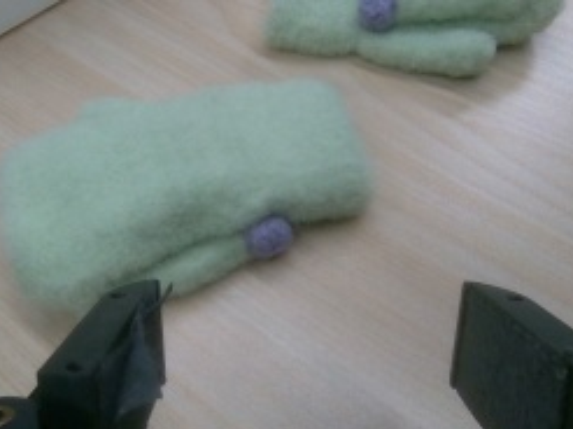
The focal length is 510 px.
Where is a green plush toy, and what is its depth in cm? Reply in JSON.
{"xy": [415, 36], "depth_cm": 19.6}
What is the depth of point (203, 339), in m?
0.144
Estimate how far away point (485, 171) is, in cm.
17.3
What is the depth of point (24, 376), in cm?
14.0
